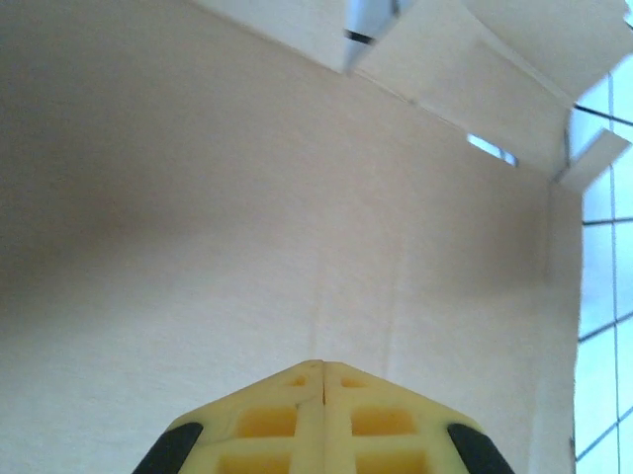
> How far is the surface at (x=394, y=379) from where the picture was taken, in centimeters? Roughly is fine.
Looks like 20 cm.
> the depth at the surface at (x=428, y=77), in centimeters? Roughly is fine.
It's roughly 22 cm from the lens.
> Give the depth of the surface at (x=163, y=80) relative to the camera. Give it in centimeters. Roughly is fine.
13 cm, roughly.
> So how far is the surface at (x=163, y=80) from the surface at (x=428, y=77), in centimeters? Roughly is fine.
Straight line: 15 cm.
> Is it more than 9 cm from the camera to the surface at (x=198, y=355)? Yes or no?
yes
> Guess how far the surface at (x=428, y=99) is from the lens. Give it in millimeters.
It's roughly 216 mm from the lens.
